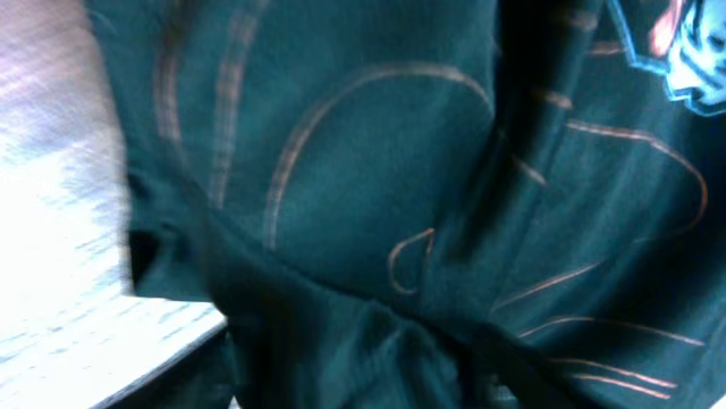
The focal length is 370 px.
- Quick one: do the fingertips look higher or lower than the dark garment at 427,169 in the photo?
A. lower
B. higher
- A
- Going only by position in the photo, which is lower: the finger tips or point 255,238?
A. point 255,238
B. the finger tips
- B
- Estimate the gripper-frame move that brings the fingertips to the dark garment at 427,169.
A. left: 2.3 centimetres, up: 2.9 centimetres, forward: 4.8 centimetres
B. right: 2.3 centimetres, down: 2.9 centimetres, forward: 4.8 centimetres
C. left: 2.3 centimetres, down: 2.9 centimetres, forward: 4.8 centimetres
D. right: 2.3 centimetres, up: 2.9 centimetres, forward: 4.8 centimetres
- D
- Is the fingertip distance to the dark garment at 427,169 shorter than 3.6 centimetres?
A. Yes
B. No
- B
